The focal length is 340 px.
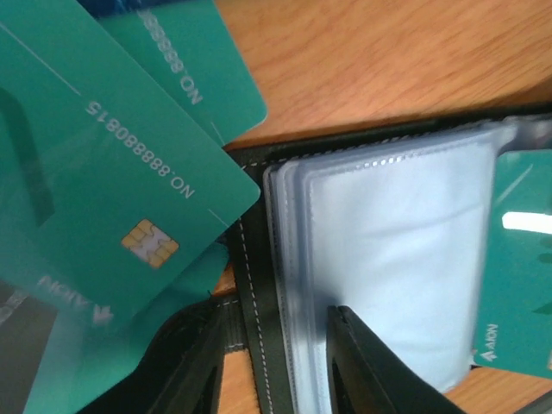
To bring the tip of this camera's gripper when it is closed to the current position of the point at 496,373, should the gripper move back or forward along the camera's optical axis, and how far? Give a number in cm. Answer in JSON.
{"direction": "forward", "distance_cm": 5.5}

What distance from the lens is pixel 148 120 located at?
0.069 meters

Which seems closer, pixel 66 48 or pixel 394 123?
pixel 66 48

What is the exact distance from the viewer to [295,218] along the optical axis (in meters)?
0.082

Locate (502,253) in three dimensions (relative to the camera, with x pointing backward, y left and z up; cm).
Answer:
(-10.1, -6.9, -1.5)

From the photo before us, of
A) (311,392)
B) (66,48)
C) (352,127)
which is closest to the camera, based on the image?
(66,48)

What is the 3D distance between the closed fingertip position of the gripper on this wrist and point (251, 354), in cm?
1.7

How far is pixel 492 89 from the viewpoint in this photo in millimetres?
92

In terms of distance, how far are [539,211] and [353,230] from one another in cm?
5.3

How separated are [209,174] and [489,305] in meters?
0.100

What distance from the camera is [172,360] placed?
0.063 meters

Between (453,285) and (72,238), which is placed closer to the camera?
(72,238)

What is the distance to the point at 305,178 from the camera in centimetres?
7.6

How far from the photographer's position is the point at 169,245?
3.15 inches

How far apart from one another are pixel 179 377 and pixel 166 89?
0.184 feet

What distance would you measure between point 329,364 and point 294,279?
3.0 centimetres

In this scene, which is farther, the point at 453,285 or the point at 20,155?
the point at 453,285

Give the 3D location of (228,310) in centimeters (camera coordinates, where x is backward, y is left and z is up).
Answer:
(-9.7, 1.3, -3.0)

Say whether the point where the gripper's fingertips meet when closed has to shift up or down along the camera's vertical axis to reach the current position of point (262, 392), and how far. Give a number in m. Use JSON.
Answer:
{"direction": "down", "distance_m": 0.029}

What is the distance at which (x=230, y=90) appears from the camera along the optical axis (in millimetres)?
74

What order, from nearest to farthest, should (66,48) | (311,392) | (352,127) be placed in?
(66,48)
(352,127)
(311,392)

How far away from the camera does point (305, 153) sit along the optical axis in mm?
85

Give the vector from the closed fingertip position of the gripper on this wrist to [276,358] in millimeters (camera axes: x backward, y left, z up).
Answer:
(-10, 0, -14)

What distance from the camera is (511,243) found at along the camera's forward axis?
3.88 inches

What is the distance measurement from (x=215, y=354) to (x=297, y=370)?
0.098ft

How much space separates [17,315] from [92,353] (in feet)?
0.069

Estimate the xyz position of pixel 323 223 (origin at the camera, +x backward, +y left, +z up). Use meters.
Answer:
(-0.082, -0.012, -0.005)
